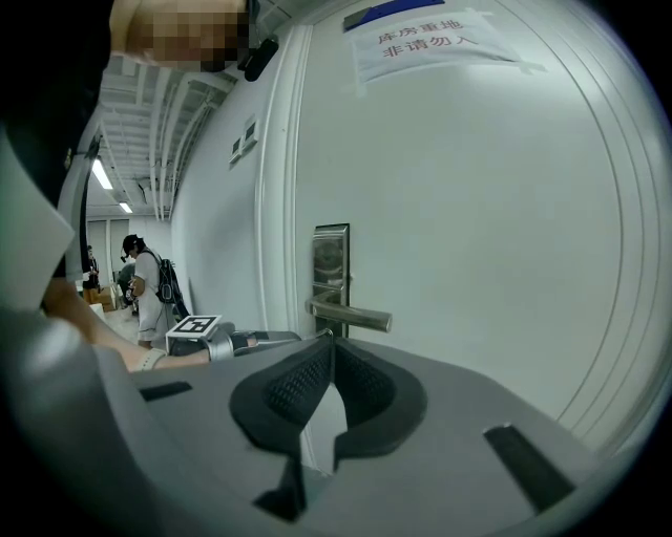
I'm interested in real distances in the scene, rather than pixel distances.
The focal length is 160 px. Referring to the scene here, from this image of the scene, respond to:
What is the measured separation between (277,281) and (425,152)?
35.8cm

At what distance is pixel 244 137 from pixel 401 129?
1.740ft

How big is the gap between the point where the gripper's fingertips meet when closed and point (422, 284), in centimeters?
15.2

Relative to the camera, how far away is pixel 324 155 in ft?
0.851

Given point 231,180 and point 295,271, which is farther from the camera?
point 231,180

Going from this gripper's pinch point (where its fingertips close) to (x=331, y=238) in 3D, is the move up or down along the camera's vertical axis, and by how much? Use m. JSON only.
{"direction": "up", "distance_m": 0.097}

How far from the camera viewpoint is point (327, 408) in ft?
1.039

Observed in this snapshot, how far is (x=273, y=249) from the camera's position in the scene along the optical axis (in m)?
0.338

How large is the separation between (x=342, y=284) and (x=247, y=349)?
17.1cm

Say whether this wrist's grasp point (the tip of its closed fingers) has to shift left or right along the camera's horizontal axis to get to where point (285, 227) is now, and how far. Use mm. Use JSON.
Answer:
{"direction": "left", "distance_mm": 100}

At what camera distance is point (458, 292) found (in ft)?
0.550

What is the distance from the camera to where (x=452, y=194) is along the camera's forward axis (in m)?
0.160

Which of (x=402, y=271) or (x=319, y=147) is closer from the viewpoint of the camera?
(x=402, y=271)

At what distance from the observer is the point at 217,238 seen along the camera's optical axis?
1.953ft

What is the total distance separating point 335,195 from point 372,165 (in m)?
0.077

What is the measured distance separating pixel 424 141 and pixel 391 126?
5.9 cm

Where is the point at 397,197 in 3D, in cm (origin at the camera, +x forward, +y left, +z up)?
(20.0, -8.5, 9.3)

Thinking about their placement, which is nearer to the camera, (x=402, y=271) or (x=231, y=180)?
(x=402, y=271)

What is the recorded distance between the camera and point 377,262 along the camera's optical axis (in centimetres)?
22.7

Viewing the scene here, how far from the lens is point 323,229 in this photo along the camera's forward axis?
0.271m

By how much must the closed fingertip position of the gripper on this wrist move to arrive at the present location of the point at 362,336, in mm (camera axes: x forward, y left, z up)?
(146, -53, -66)

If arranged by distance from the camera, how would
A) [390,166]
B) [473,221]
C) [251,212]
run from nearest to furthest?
[473,221] → [390,166] → [251,212]

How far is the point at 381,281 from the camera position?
226 mm

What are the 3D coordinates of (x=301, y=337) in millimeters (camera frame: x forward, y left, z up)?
(337, 75, -162)

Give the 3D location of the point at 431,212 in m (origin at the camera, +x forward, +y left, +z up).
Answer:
(0.178, -0.121, 0.067)

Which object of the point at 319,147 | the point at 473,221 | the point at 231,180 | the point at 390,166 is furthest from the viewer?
the point at 231,180

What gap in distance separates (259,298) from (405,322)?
0.334 metres
